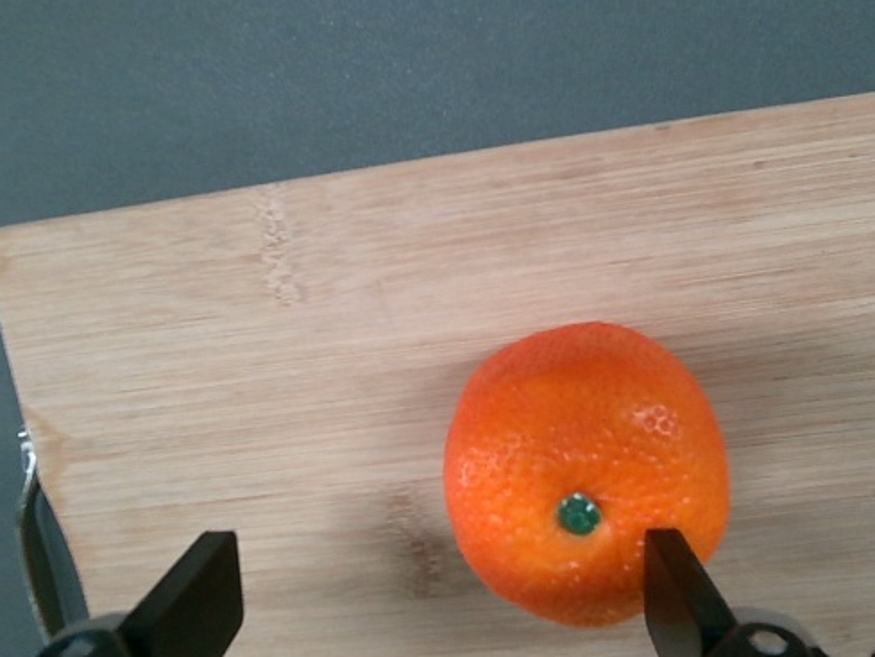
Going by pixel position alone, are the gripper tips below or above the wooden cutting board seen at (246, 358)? Below
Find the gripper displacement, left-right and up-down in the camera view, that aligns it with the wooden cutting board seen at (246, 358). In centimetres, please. 6.2 centimetres to the left, 4.5 centimetres up
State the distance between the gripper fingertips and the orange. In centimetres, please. About 5.1 centimetres
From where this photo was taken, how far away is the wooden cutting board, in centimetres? About 20.6 centimetres
